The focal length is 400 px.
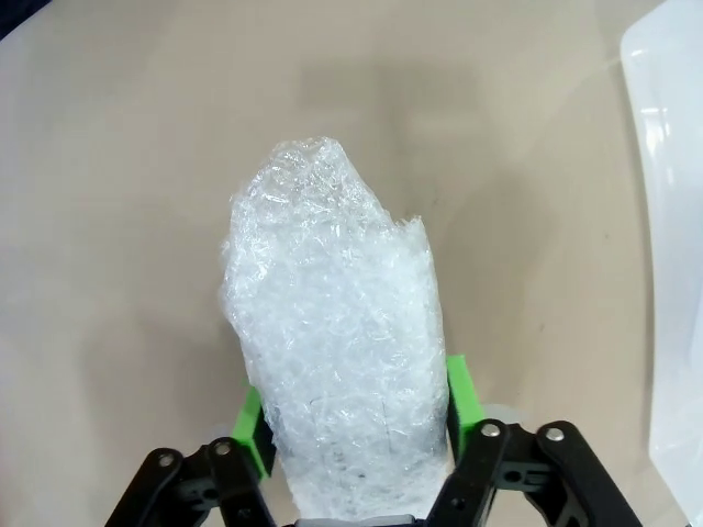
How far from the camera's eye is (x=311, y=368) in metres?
0.11

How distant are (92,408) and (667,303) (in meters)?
0.35

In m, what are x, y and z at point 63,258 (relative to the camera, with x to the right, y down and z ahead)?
(-0.152, -0.006, 0.170)

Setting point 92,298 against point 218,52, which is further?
point 92,298

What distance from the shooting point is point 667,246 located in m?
0.19

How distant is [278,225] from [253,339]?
32 millimetres

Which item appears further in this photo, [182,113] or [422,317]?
[182,113]

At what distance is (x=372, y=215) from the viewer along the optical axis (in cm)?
9.9

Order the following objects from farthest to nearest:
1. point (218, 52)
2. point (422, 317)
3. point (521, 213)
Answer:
point (521, 213)
point (218, 52)
point (422, 317)

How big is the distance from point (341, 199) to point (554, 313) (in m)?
0.14

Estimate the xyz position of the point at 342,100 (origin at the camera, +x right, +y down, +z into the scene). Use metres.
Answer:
(-0.005, -0.072, 0.160)

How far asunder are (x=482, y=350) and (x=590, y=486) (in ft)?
0.39

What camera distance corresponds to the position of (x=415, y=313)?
0.11m

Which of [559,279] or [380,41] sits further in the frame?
[559,279]

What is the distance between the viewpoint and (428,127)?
6.46 inches

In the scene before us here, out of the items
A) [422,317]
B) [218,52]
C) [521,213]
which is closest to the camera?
[422,317]

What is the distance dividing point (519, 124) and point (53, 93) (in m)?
0.23

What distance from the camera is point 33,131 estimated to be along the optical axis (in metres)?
0.15

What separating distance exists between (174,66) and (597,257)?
8.91 inches

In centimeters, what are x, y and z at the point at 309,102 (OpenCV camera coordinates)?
(-1.9, -7.1, 16.0)

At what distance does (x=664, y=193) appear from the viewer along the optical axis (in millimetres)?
179

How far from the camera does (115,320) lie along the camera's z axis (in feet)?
0.59

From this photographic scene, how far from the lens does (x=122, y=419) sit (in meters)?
0.19
